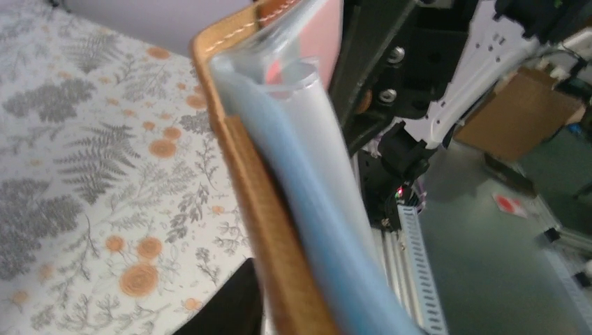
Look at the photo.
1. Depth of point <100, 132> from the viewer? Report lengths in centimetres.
46.3 centimetres
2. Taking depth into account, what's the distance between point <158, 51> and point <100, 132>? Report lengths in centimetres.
27.9 centimetres
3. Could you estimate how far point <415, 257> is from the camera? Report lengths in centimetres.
51.9 centimetres
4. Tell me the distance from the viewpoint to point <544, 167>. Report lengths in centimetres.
302.5 centimetres
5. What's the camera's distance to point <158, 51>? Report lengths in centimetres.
65.8 centimetres
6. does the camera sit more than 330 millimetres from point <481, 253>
Yes
